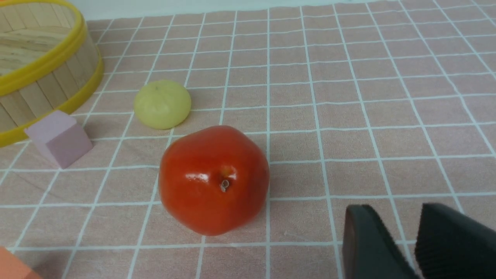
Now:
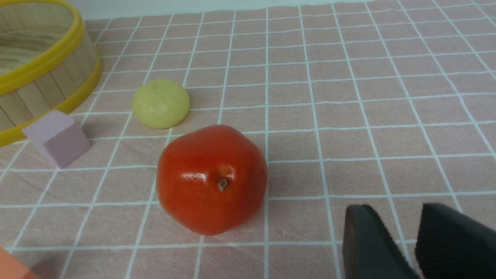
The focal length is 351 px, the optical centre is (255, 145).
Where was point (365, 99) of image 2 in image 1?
[367, 99]
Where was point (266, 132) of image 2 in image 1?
[267, 133]
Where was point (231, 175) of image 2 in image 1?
[233, 175]
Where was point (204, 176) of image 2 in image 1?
[206, 176]
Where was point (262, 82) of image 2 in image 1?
[263, 82]
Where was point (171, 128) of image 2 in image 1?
[173, 129]
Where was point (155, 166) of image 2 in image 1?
[157, 167]
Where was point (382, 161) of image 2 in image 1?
[383, 162]
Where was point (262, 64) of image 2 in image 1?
[263, 65]
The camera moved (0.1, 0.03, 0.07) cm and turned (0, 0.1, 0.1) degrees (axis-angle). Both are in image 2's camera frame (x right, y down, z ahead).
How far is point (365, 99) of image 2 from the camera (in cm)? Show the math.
Match in image 1: (367, 99)
Lens distortion: small
Corrected for the turn = (367, 99) rotated by (0, -0.1, -0.1) degrees = (366, 99)
Shift in x = 366 - 365 = 1 px, too small to triangulate
Depth ≈ 36.8 cm
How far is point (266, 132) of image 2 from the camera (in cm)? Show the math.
Match in image 1: (267, 133)
Lens distortion: small
Corrected for the turn = (267, 133) rotated by (0, -0.1, -0.1) degrees = (266, 133)
Shift in y = 133 - 132 = 1 px, too small to triangulate
Depth ≈ 34.4 cm
